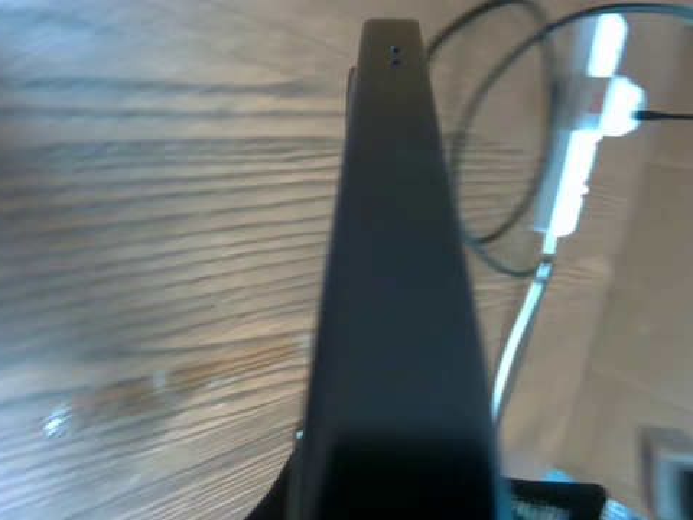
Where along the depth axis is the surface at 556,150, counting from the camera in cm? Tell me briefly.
Approximately 44.7 centimeters.
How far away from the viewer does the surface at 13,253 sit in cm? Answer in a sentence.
I'd say 15.4 centimeters.
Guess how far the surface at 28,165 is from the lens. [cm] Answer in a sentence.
The depth is 15.0 centimeters.
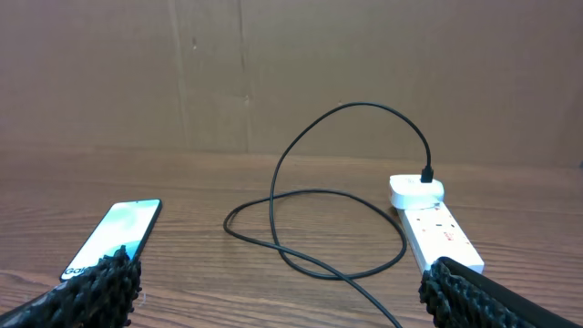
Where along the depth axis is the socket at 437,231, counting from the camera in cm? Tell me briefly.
Approximately 36.1 centimeters.
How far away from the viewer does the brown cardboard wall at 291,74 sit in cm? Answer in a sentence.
I'd say 58.1 centimeters.
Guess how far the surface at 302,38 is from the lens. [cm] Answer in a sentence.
The depth is 55.3 centimeters.
